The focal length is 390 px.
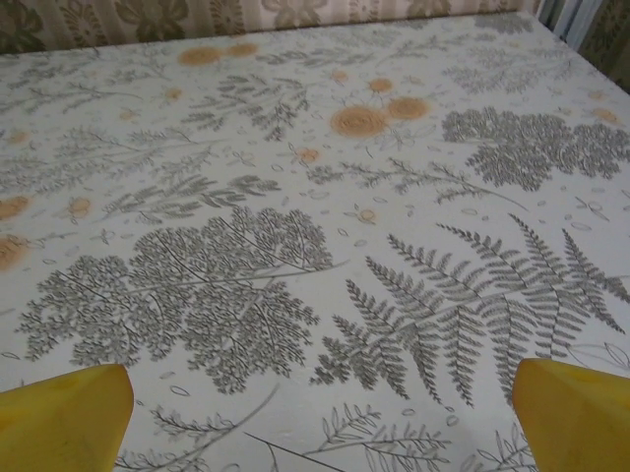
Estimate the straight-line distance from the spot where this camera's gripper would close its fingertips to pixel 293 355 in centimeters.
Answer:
8.0

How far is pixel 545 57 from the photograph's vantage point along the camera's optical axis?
339 mm

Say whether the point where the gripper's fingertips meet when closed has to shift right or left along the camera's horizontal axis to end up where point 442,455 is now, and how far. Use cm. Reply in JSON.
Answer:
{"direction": "right", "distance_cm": 4.6}

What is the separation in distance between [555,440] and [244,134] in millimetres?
252

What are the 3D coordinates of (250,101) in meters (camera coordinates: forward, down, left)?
(0.306, -0.107, 0.054)

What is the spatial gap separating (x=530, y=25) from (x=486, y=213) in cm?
28.1

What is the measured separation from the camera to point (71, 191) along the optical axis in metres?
0.24

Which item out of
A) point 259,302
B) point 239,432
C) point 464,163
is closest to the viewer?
point 239,432

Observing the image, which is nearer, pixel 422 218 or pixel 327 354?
pixel 327 354

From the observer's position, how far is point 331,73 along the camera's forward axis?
1.088 feet

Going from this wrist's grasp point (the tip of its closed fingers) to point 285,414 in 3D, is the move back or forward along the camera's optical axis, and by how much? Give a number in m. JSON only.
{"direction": "forward", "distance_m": 0.061}

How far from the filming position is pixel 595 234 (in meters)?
0.21

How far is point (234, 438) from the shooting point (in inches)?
5.88

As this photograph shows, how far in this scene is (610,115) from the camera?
0.918 feet

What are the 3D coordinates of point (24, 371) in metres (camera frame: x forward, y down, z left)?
(0.169, 0.060, 0.131)

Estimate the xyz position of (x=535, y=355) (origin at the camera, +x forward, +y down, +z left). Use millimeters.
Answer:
(167, 53, -95)

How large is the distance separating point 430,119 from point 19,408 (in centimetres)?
27.9

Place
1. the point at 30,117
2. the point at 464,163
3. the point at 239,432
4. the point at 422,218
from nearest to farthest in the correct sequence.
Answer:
the point at 239,432 < the point at 422,218 < the point at 464,163 < the point at 30,117

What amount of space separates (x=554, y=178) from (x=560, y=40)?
20.6 cm

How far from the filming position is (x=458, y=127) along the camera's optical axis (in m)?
0.28

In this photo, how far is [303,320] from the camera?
181 millimetres

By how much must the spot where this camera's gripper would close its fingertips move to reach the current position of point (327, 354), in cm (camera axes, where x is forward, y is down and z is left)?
(7.7, 1.7, -0.3)

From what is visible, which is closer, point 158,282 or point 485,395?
point 485,395

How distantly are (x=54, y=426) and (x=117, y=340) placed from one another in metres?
0.12

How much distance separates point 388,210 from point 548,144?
0.431ft

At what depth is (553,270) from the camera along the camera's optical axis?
0.639 feet
